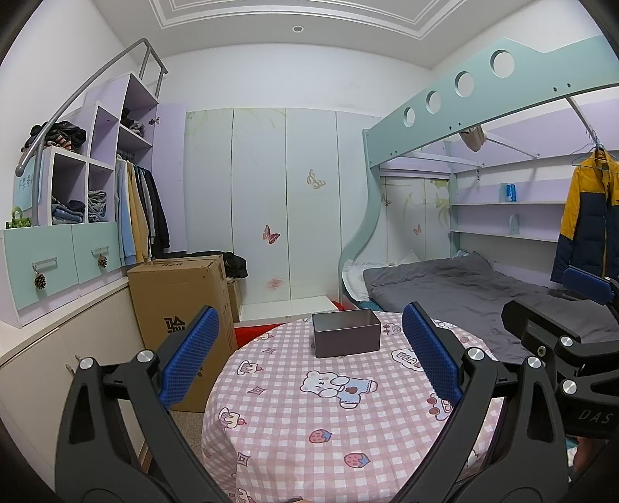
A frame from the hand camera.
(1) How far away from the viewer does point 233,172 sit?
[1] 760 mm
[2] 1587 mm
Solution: [2] 1587 mm
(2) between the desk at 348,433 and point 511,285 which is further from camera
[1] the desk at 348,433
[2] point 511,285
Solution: [2] point 511,285
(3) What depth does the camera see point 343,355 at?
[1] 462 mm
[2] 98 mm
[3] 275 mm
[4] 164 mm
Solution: [1] 462 mm
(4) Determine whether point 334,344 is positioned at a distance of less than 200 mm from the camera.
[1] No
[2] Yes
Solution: [1] No
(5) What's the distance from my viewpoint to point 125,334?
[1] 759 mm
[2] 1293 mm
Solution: [1] 759 mm
